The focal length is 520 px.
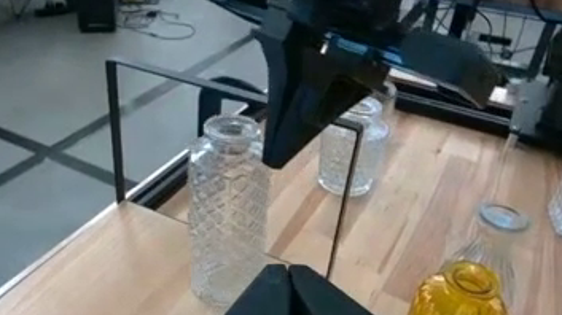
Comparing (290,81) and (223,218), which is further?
(223,218)

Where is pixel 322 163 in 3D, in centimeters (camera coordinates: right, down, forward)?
(4.4, 0.7, 57.7)

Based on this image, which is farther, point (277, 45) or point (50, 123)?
point (50, 123)

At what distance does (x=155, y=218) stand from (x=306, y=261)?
14.6cm

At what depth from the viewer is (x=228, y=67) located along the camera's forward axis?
3.076 meters

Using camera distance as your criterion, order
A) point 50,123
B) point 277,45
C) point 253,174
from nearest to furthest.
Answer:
1. point 277,45
2. point 253,174
3. point 50,123

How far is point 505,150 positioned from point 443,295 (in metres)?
0.416

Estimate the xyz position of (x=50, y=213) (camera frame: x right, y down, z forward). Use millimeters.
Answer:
(-835, 203, 1797)

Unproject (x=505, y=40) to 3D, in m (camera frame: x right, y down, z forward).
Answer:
(1.275, -0.662, 3.091)

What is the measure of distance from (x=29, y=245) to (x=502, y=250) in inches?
64.16

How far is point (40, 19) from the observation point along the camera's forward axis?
3524 millimetres

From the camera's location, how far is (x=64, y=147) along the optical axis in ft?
7.163

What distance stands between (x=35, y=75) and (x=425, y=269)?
2.776m

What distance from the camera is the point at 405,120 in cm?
75.3

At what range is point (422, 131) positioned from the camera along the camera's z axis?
72.8cm

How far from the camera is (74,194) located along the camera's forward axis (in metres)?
1.913

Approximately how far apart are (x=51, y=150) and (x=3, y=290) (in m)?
1.918

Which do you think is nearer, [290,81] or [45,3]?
[290,81]

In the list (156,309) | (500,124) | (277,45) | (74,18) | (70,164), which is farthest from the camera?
(74,18)

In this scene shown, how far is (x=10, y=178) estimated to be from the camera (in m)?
1.952

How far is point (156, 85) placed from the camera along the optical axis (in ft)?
9.230

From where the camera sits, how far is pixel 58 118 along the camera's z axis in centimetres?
239.7

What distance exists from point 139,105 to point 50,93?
484 millimetres
